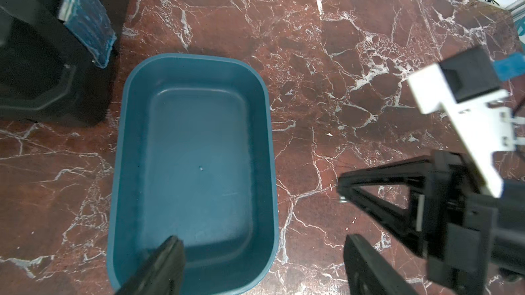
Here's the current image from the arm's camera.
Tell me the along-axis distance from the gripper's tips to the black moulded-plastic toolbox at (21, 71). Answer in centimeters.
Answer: That'd be 8.7 cm.
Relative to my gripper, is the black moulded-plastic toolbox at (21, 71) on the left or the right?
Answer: From what I can see, left.
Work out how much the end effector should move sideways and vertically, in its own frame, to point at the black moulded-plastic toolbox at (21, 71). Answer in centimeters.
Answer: Move 16.6 cm to the left and 4.6 cm up.
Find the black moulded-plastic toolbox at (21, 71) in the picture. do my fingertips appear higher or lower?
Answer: The fingertips are lower in the picture.
